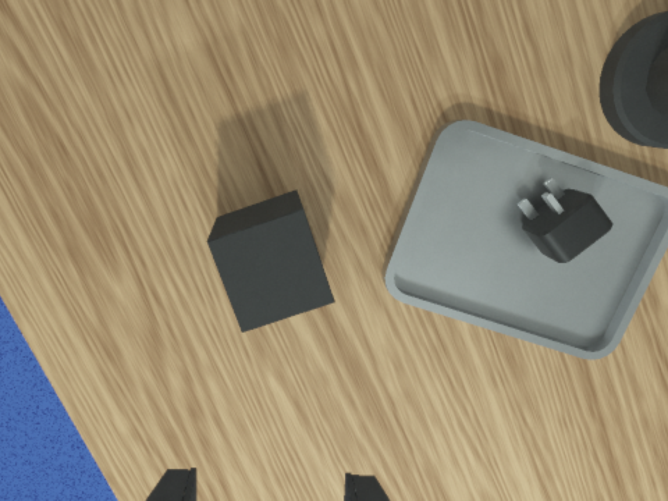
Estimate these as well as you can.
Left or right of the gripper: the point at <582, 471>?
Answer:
Right
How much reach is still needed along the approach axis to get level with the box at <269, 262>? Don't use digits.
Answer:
Two hundred twenty-two millimetres
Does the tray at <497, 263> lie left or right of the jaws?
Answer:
Right
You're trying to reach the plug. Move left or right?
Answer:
Right
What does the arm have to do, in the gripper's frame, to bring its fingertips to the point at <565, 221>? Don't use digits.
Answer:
Right by one hundred eighty-nine millimetres, up by thirteen millimetres, forward by two hundred sixty-three millimetres
